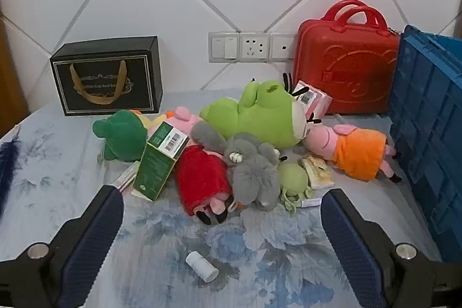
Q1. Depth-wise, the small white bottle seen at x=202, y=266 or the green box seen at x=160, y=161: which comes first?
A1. the small white bottle

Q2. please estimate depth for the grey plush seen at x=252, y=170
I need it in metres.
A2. About 0.465 m from the camera.

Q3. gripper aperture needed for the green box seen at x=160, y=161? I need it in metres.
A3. About 0.057 m across.

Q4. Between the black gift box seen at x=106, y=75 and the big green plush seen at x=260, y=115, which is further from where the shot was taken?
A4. The black gift box, it's more distant.

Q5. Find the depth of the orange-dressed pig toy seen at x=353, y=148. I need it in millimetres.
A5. Roughly 524 mm from the viewpoint.

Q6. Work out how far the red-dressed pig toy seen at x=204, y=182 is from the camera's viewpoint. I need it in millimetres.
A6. The depth is 473 mm.

